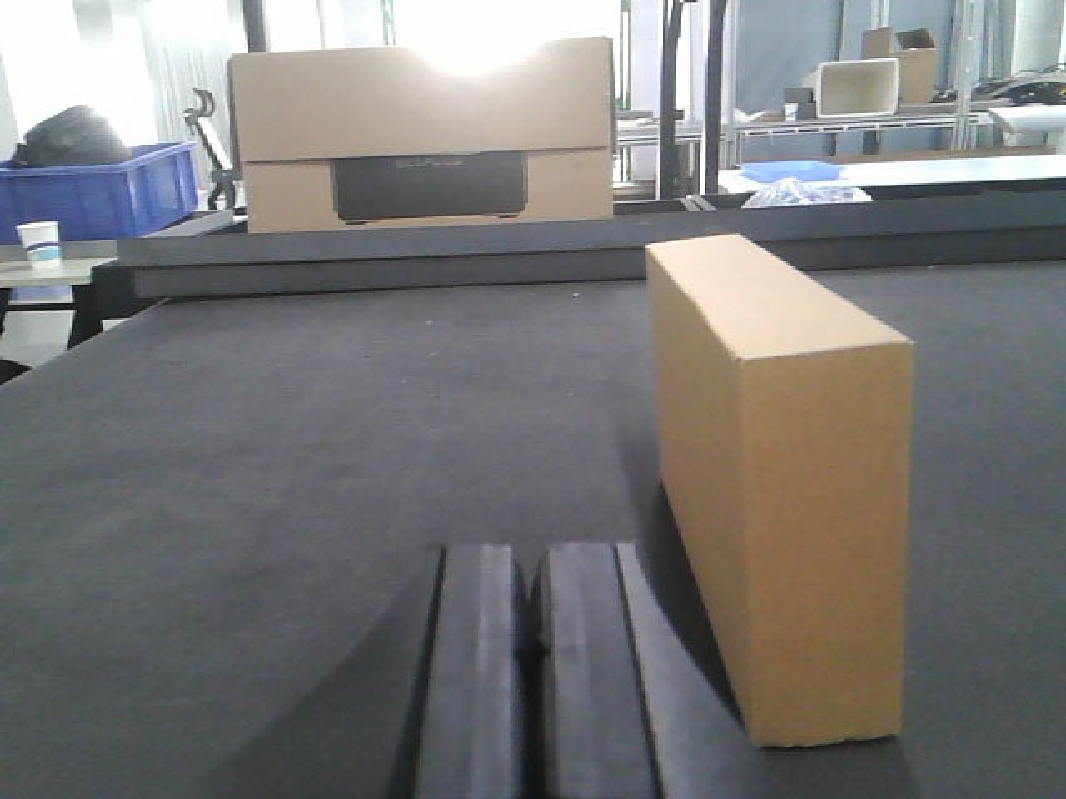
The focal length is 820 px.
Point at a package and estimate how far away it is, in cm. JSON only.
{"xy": [783, 382], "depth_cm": 26.2}
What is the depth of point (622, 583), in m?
0.10
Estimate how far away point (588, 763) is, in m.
0.07
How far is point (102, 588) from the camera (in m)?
0.43
